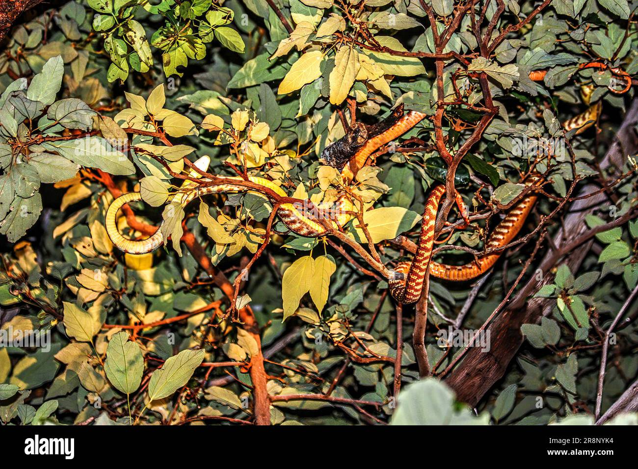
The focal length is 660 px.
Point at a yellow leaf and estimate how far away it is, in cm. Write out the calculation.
Location: (386, 223)
Edges: (352, 233), (418, 214)
Size in pixels = √((418 - 352)² + (233 - 214)²) = 69 px
Actual size ≈ 7.8 cm
Distance = focal length × actual size / size in pixels = 660 × 7.8 / 69 = 74.6 cm
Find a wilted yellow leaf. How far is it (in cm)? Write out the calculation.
Location: (297, 284)
Edges: (284, 319), (306, 256)
Size in pixels = √((306 - 284)² + (319 - 256)²) = 67 px
Actual size ≈ 7.7 cm
Distance = focal length × actual size / size in pixels = 660 × 7.7 / 67 = 75.9 cm
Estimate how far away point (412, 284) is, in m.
0.758
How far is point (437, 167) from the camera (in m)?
0.818
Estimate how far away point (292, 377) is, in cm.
90.7
